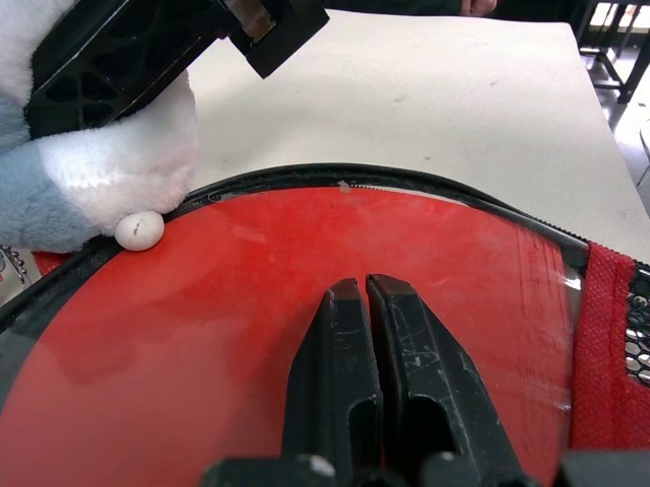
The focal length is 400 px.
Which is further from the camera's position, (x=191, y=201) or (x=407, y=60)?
(x=407, y=60)

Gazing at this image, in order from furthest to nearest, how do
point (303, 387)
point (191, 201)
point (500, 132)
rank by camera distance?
point (500, 132) → point (191, 201) → point (303, 387)

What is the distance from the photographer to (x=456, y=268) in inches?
4.52

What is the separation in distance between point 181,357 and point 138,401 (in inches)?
0.53

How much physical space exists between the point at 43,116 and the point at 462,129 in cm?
18.1

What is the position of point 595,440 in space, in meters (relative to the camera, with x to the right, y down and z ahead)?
(0.056, 0.041, 0.082)

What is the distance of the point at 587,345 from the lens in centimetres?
9.5

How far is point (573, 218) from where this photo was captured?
0.519 feet

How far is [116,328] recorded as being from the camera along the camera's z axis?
0.107 meters

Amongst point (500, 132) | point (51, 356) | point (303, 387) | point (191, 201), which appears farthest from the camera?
point (500, 132)

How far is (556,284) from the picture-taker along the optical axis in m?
0.108

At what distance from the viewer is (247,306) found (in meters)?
0.110

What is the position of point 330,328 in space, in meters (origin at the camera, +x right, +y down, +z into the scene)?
(0.001, 0.015, 0.073)

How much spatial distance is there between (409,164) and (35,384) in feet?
0.522

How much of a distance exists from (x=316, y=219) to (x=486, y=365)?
0.066m

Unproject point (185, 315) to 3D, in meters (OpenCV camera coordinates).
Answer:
(-0.038, 0.019, 0.109)

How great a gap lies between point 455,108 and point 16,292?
8.58 inches

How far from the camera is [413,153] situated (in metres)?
0.193

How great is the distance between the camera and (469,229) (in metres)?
0.124

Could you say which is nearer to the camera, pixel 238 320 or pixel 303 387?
pixel 303 387

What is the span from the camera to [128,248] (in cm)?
12.6

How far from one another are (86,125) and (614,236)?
0.600 ft

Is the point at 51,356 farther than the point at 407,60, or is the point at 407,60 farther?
the point at 407,60
